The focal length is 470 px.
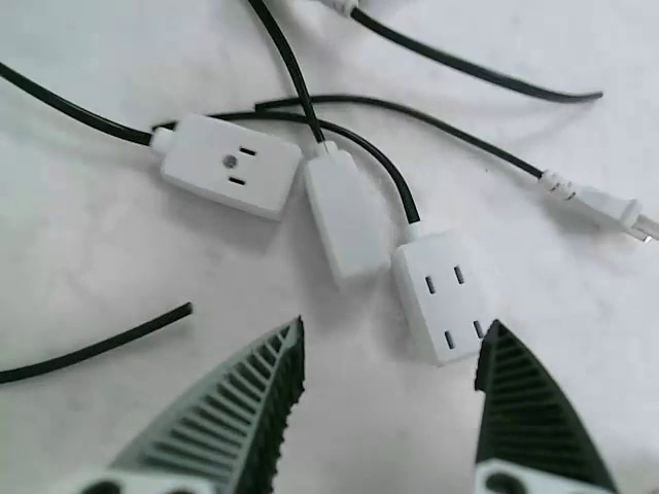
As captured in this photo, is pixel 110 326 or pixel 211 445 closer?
pixel 211 445

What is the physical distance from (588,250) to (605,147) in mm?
41

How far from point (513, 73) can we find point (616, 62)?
42 mm

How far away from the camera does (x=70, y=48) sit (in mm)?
172

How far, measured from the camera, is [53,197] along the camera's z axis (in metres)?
0.173

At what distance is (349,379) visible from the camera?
0.588ft

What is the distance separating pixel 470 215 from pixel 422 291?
41mm

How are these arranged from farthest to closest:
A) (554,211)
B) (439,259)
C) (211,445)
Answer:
1. (554,211)
2. (439,259)
3. (211,445)

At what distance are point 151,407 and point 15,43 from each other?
0.468ft

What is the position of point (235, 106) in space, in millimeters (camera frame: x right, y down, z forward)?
(-31, -50, 175)

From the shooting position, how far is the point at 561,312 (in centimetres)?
18.4

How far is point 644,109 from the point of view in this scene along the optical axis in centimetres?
18.4

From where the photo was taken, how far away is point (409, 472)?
182mm

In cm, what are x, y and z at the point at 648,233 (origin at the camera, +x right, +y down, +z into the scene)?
(13.0, -0.3, 18.5)

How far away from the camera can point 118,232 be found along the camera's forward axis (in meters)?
0.174

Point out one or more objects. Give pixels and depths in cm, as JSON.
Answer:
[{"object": "table", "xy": [83, 248], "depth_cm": 17.3}, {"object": "loose two-prong plug", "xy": [602, 206], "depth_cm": 18.4}, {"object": "single-face socket", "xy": [228, 166], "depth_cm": 16.9}]

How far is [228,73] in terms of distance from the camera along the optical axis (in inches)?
6.87
